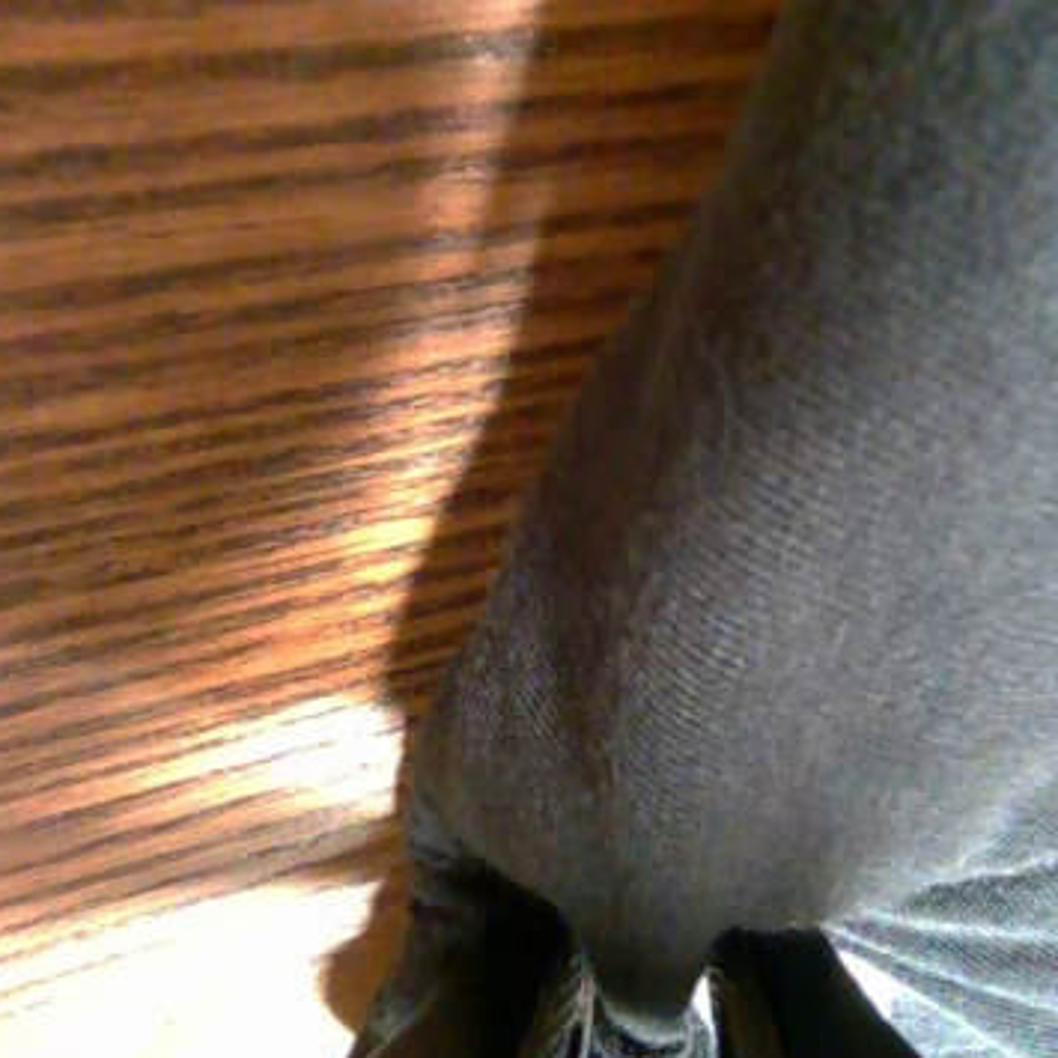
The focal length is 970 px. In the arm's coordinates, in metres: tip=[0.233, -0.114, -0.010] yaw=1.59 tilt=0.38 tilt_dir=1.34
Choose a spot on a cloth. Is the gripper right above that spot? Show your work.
Cloth: at (1032, 657)
Going straight down, the gripper lands at: (646, 881)
Offset right in the picture ~ 0.033 m
Offset up in the picture ~ 0.025 m
Picture right, in the arm's axes = (cos(yaw), sin(yaw)) = (cos(1.59), sin(1.59)) = (-0.019, 1.000)
Picture up, in the arm's axes = (-sin(yaw), cos(yaw)) = (-1.000, -0.019)
Move = offset right * picture right + offset up * picture up = 0.033 * (-0.019, 1.000) + 0.025 * (-1.000, -0.019) = (-0.026, 0.033) m
Target = tip + move = (0.233, -0.114) + (-0.026, 0.033) = (0.207, -0.081) m
Distance to move = sqrt((-0.026)**2 + 0.033**2) = 0.042 m
Lined up (within 0.02 m)? 0.042 >= 0.02, so no
